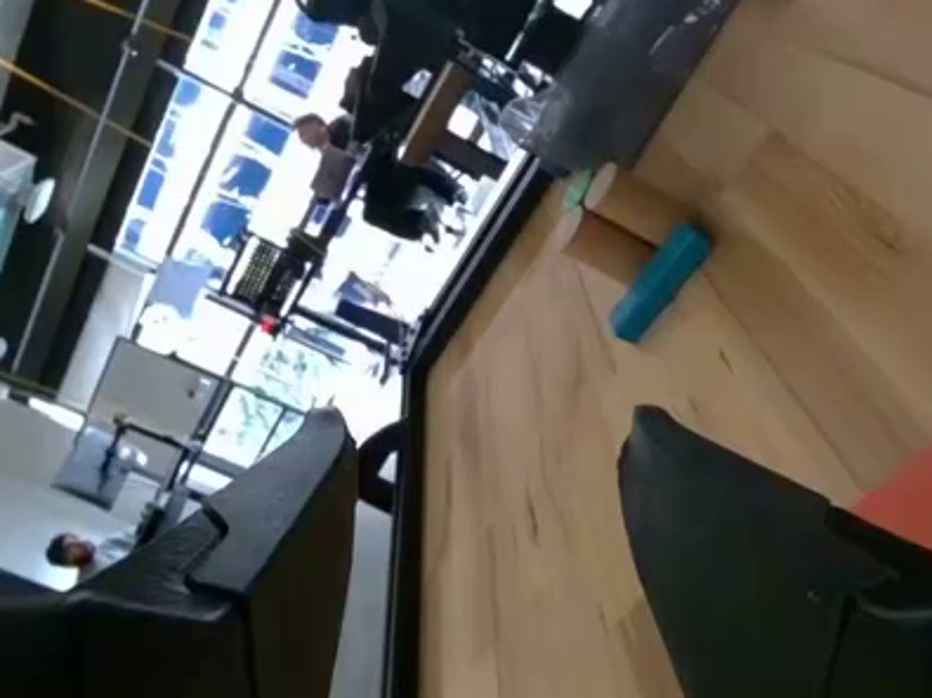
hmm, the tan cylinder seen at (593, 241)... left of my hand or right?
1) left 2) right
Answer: 2
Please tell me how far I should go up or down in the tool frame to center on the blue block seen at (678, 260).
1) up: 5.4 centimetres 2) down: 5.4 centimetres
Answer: 2
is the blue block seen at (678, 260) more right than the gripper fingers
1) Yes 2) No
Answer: 1
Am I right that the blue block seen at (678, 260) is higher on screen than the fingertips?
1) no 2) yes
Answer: 2
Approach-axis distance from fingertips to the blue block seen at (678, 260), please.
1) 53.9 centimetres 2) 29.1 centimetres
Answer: 2
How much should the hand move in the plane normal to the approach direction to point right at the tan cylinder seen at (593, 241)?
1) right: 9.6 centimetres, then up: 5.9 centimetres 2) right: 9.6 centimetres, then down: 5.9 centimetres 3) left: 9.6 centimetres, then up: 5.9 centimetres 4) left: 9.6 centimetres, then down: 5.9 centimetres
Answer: 2
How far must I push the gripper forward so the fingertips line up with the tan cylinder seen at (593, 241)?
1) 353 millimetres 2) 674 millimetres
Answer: 1
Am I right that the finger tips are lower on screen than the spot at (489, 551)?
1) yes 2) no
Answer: 2
